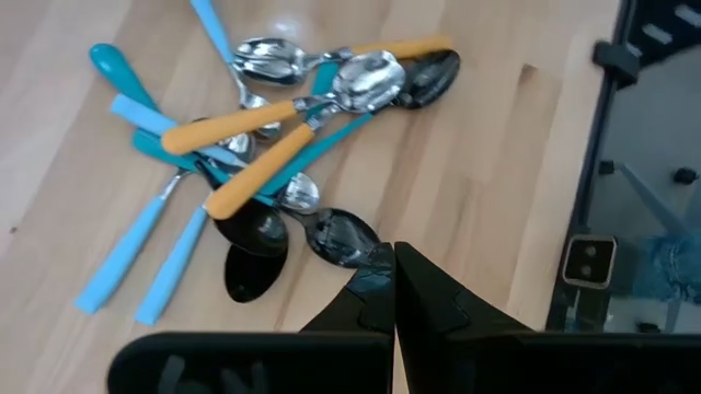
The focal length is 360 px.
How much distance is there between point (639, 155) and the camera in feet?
4.56

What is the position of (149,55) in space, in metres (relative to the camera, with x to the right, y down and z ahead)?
(-0.156, -0.111, 0.268)

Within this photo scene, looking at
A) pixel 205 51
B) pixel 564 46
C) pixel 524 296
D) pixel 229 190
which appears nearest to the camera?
pixel 229 190

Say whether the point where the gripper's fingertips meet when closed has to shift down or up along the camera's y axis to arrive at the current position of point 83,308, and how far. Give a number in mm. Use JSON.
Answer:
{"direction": "down", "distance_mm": 54}

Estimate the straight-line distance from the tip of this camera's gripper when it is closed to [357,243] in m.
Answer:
0.16

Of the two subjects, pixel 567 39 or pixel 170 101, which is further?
pixel 567 39

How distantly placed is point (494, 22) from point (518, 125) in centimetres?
10.3

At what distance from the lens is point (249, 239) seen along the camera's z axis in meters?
0.25

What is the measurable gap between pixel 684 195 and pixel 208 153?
6.078ft

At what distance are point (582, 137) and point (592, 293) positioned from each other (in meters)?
0.16

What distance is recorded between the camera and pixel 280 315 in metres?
0.27

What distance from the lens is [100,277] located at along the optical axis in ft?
0.79

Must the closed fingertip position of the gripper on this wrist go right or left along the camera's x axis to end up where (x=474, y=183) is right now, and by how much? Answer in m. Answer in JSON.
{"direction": "right", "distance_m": 0.099}

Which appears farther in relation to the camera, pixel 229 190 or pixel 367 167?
pixel 367 167

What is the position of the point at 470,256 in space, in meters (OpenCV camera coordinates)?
(0.103, 0.050, 0.312)

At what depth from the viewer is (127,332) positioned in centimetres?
24.7

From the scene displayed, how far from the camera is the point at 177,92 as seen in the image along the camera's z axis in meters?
0.27

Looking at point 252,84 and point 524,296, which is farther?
point 524,296

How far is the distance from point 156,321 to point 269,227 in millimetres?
103

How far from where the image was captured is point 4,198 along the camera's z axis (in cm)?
23.9

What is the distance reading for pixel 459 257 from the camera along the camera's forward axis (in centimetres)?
30.9

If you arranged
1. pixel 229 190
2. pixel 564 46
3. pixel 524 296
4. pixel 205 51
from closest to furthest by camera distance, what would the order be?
pixel 229 190, pixel 205 51, pixel 524 296, pixel 564 46

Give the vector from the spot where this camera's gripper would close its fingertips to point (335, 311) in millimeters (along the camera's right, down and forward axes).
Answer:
(-13, 1, -46)

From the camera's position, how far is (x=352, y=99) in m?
0.28

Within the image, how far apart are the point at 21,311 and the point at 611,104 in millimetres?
534

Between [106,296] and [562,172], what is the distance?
0.40 m

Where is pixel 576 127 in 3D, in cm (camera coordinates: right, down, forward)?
(22.2, -7.3, 35.0)
